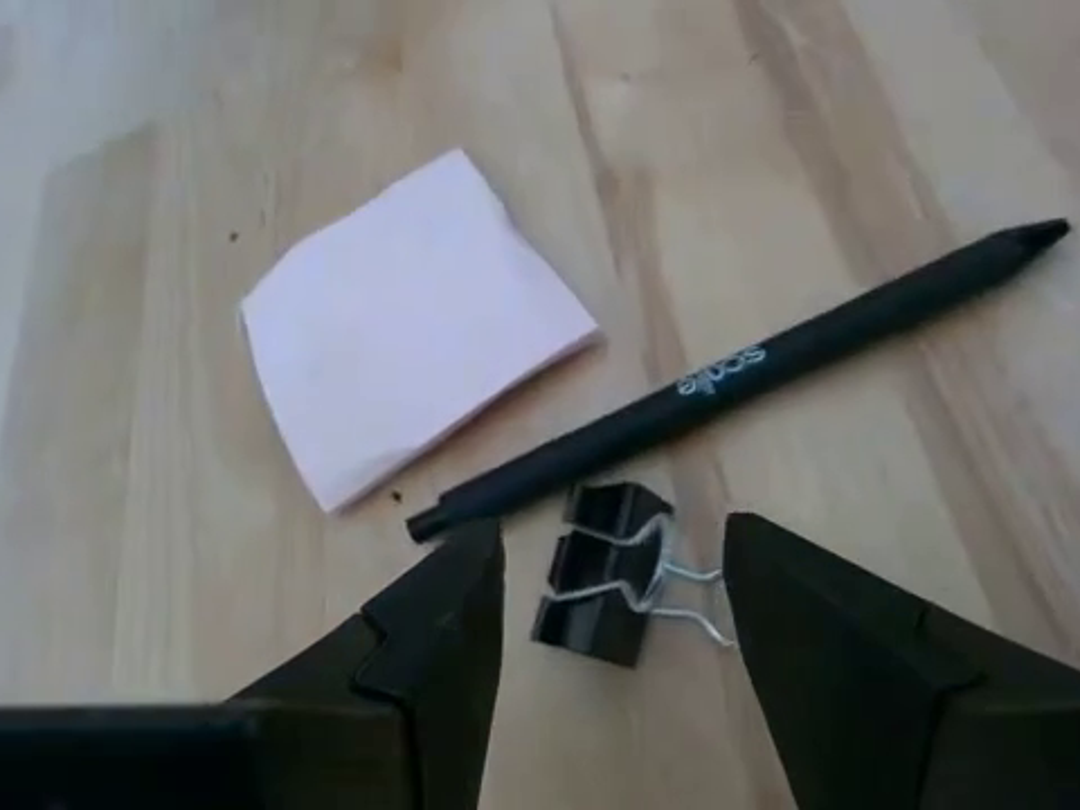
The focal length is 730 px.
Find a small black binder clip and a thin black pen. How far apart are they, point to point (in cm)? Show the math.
Small black binder clip: pixel (595, 595), depth ~ 13.4 cm
Thin black pen: pixel (750, 370), depth ~ 14.5 cm
Offset across the image ~ 5.3 cm
Depth offset = 14.5 - 13.4 = 1.1 cm
Straight-line distance = sqrt(offset across the image**2 + depth offset**2) = sqrt(5.3**2 + 1.1**2) = 5.4 cm
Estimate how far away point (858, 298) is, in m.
0.145
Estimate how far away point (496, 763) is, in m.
0.136
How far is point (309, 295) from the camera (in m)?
0.193
